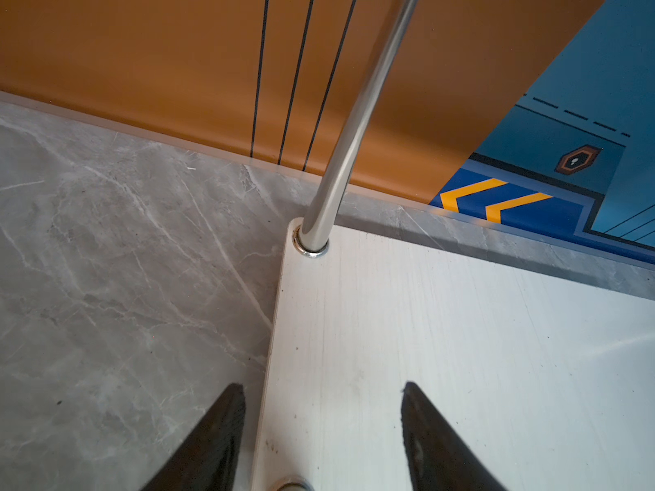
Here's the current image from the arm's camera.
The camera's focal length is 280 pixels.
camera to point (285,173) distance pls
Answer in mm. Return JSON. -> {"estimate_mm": 351}
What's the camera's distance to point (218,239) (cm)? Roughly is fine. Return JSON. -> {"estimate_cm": 27}
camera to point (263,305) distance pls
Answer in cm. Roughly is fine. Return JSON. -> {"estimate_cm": 26}
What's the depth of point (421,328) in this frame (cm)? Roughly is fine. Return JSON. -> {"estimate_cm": 22}
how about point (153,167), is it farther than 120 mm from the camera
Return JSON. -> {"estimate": true}
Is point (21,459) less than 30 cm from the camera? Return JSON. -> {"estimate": true}
